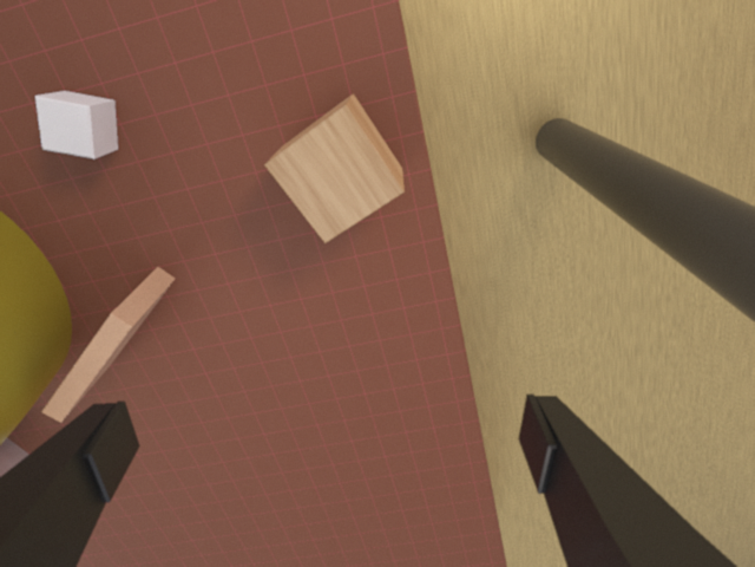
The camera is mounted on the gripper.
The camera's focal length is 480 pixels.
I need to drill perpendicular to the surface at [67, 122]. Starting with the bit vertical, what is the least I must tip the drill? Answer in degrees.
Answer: approx. 0°
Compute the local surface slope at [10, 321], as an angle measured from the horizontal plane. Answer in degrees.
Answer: approx. 87°
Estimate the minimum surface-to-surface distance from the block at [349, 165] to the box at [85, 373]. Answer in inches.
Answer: approx. 5 in
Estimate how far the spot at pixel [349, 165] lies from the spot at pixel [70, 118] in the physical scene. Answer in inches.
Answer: approx. 7 in
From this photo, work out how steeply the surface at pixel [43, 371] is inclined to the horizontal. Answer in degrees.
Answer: approx. 85°
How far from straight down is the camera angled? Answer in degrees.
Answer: approx. 27°
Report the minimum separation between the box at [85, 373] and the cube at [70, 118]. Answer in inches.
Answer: approx. 4 in
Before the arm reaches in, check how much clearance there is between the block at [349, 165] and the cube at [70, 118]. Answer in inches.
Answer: approx. 4 in
